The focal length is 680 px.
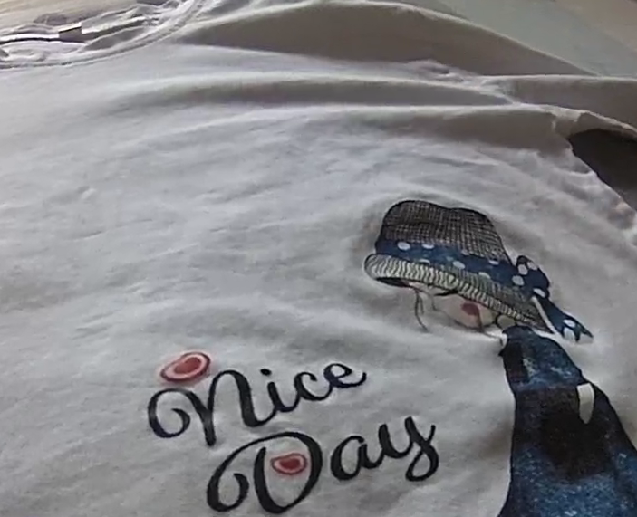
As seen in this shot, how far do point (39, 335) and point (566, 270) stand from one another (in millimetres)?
196

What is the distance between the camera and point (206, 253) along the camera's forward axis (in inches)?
9.08

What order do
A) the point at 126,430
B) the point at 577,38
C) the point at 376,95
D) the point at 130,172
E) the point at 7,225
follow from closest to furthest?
the point at 126,430, the point at 7,225, the point at 130,172, the point at 376,95, the point at 577,38

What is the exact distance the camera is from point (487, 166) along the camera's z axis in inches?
12.20

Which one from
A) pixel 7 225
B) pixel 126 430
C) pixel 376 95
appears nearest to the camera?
pixel 126 430

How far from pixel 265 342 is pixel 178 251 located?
0.168ft

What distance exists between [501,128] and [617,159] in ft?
0.25

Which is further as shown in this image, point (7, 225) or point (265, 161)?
point (265, 161)

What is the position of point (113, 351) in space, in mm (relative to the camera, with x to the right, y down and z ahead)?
(-59, 26, 189)

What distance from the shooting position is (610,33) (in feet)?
1.89

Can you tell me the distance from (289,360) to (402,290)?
5.2 centimetres

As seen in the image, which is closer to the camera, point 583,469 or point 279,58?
point 583,469

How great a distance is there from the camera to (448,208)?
0.27 meters

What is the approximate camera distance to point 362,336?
0.21 m

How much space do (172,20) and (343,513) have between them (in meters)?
0.34

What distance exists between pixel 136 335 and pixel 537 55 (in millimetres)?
337

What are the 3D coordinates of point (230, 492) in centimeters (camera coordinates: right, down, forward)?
(-2.2, 5.8, 15.9)

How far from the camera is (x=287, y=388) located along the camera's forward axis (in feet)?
0.62

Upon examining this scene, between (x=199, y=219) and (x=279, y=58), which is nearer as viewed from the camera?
(x=199, y=219)

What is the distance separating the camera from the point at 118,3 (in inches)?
17.01

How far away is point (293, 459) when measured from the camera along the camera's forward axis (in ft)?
0.56

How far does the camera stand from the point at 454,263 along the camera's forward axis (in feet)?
0.81

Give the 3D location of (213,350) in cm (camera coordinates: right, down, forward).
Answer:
(-3.1, 2.7, 19.6)
